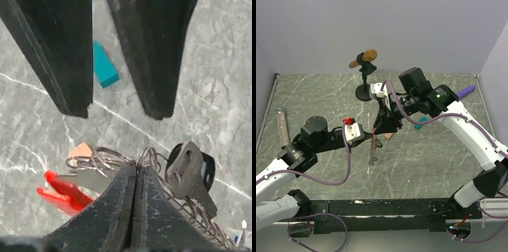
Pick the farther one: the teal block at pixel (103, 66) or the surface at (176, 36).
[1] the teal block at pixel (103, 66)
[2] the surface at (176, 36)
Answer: 1
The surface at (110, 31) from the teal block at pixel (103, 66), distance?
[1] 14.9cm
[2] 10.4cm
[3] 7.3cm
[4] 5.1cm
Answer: 3
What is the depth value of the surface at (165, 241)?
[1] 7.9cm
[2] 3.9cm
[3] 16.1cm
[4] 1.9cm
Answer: 1
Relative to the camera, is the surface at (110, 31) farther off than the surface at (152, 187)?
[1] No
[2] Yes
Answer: 2
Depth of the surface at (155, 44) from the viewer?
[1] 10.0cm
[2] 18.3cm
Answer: 1
